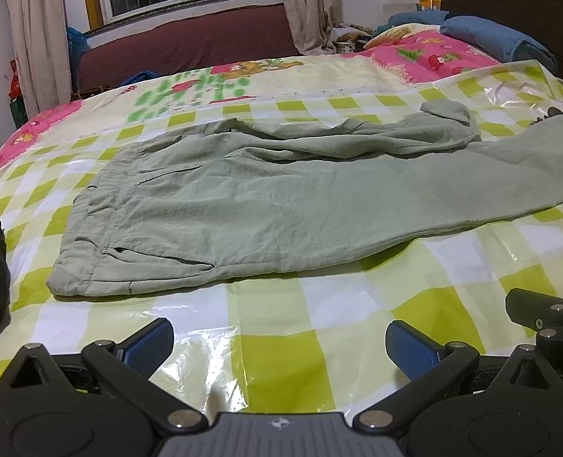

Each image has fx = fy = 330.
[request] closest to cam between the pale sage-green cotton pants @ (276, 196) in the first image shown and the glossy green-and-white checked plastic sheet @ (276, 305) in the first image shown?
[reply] glossy green-and-white checked plastic sheet
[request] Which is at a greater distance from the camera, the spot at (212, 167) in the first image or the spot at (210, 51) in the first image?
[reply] spot at (210, 51) in the first image
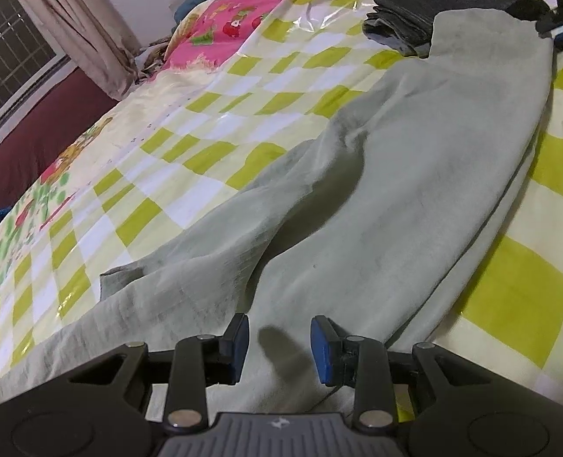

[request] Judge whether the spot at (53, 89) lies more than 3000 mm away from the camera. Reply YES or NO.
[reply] NO
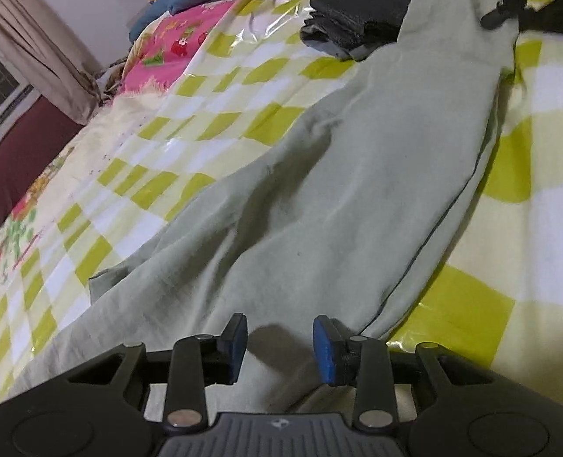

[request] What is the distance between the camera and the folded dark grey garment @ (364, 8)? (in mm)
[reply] 327
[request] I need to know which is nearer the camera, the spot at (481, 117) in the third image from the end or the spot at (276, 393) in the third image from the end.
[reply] spot at (276, 393) in the third image from the end
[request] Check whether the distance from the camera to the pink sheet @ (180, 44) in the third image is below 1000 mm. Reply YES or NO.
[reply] YES
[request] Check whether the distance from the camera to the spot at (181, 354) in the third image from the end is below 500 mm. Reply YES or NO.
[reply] YES
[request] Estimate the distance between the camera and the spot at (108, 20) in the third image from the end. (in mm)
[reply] 1900
